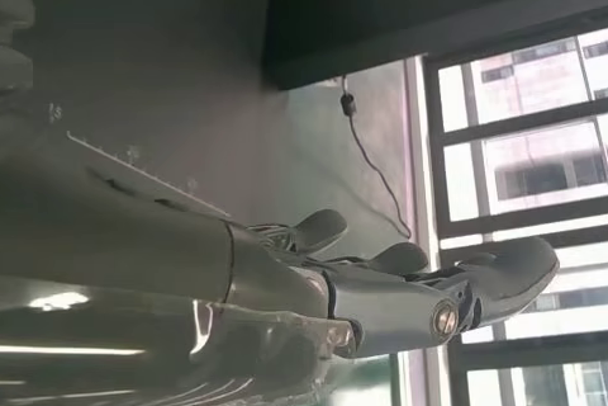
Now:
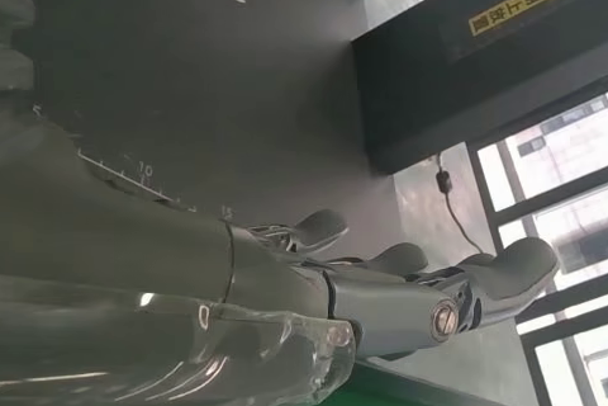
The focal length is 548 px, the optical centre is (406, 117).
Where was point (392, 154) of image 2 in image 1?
[284, 70]
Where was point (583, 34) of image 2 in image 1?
out of view
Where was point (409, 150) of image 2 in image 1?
[305, 69]
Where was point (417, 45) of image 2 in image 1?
out of view
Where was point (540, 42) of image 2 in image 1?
out of view
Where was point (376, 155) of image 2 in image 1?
[270, 69]
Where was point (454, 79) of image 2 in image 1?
[361, 7]
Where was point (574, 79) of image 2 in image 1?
[475, 29]
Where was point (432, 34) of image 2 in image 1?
out of view
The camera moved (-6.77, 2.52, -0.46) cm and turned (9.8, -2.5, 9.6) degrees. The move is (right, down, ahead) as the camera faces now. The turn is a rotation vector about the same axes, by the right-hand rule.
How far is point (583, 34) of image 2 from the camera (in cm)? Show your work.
Same point in image 1: out of view, so can't triangulate
Depth ≈ 43.0 cm
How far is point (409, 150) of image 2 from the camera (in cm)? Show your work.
Same point in image 1: (305, 69)
Lens distortion: small
Without the rotation = (305, 69) rotated by (-9.8, 2.5, -9.6) degrees = (331, 178)
Parallax in x = 331 − 409 = -78 px
Pixels from centre = 331 − 406 = -75 px
Depth = (focal length × move right − pixels from centre × move ahead) / parallax = (548 × (-6.77) − (-75) × (-0.46)) / (-78) = (-3709.96 − 34.5) / (-78) = -3744.46 / (-78) = 48.0 cm
